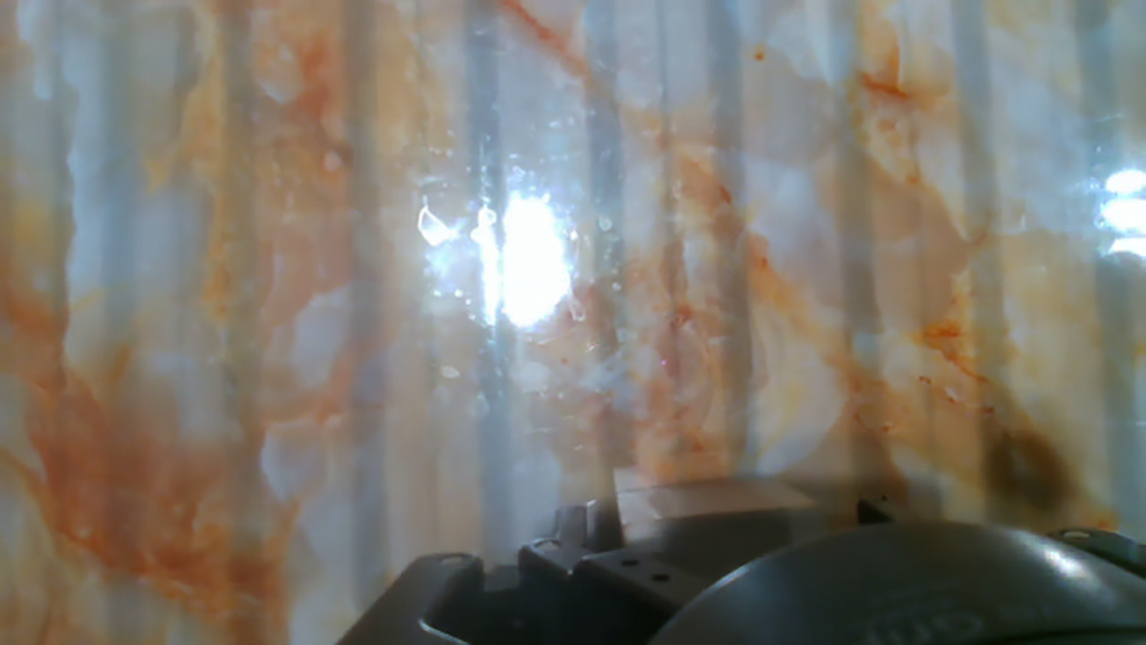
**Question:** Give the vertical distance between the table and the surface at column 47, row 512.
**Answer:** The surface at column 47, row 512 is 0.0 centimetres above the table.

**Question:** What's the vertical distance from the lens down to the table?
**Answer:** The lens's height over the table is 29.6 centimetres.

